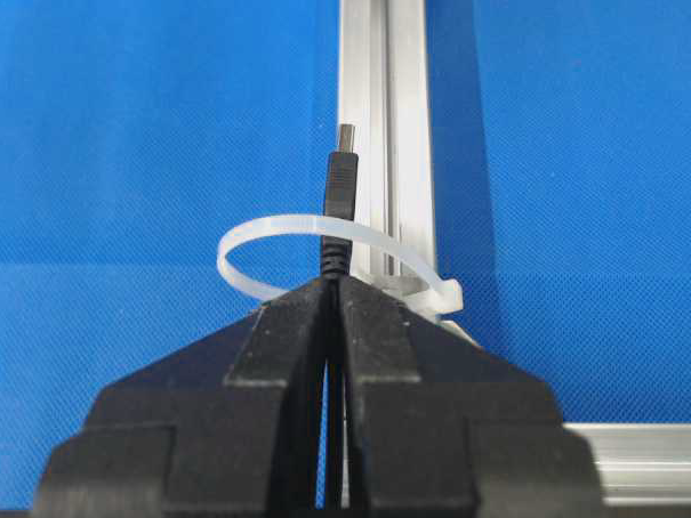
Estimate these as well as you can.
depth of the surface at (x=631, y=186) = 10 inches
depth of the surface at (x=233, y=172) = 10 inches
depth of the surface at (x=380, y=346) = 4 inches
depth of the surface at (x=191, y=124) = 10 inches
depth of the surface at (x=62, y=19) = 11 inches
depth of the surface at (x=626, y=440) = 7 inches
